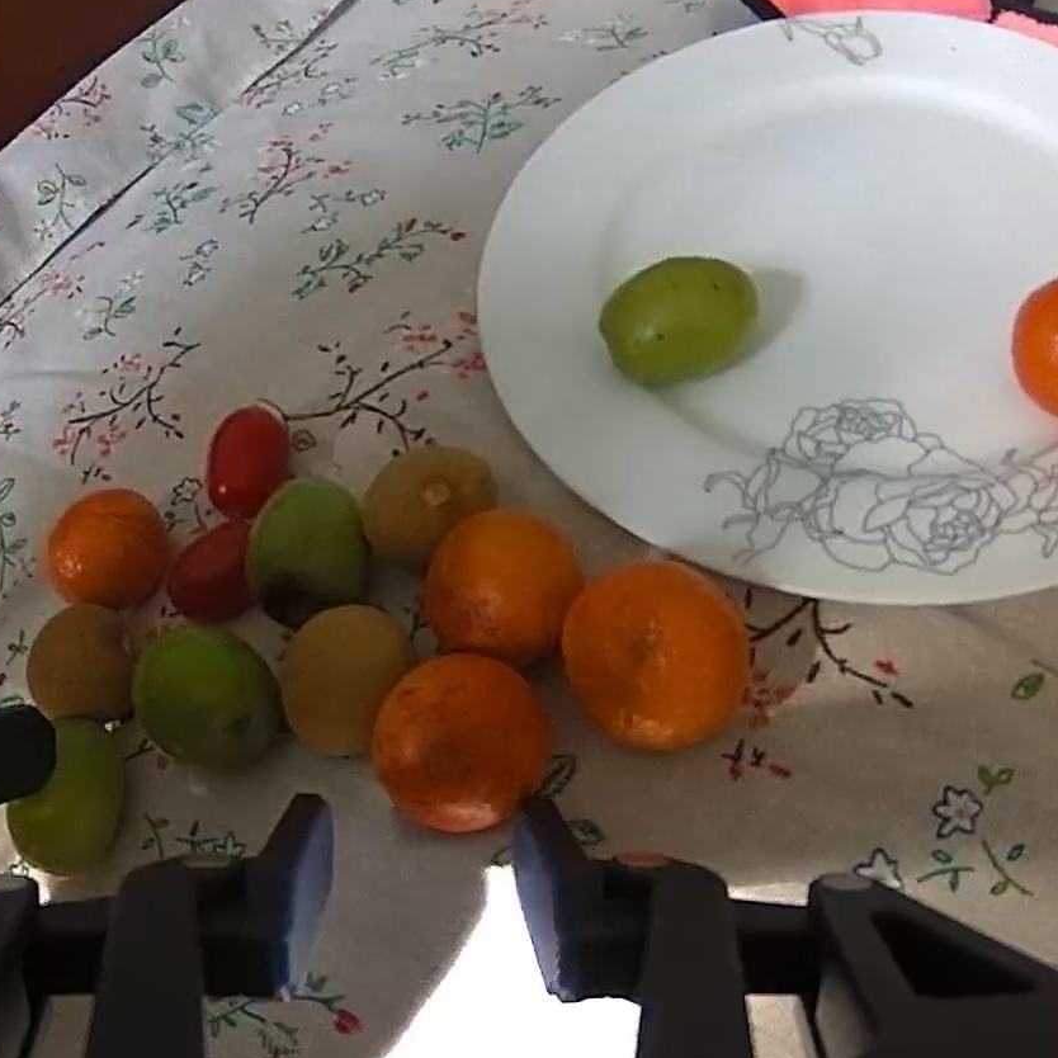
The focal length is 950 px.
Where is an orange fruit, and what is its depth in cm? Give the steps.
Position in the image: (652, 640)
Edge pixels: (611, 571), (703, 737)
Span in pixels = √((703 - 611)² + (737 - 571)²) = 190 px
True span ≈ 3.3 cm
Depth = focal length × true span / span in pixels = 950 × 3.3 / 190 = 16.5 cm
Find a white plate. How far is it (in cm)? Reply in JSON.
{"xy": [898, 175], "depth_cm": 20.9}
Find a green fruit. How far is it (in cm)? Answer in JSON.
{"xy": [680, 319], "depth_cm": 18.9}
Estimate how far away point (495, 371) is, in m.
0.217
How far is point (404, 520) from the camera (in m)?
0.192
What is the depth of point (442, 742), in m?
0.159
